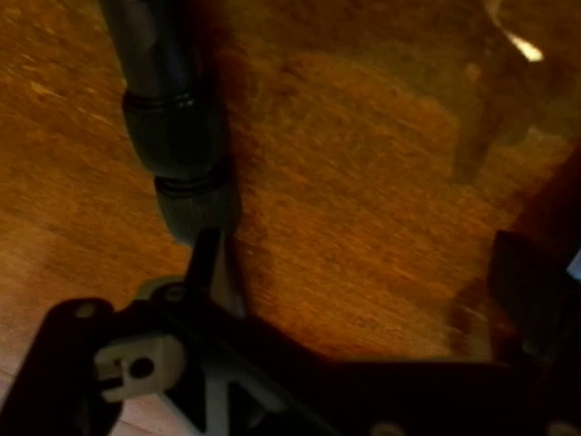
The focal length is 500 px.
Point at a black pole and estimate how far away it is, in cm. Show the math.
Location: (171, 105)
Endpoints: (122, 100), (205, 77)
Size in the image = sqrt((205 - 122)^2 + (100 - 77)^2) = 86 px
Real size: about 2.9 cm
Distance from the camera = focal length * real size / size in the image = 500 * 2.9 / 86 = 16.9 cm
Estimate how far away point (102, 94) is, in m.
0.196
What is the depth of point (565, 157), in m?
0.169
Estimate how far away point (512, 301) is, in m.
0.147
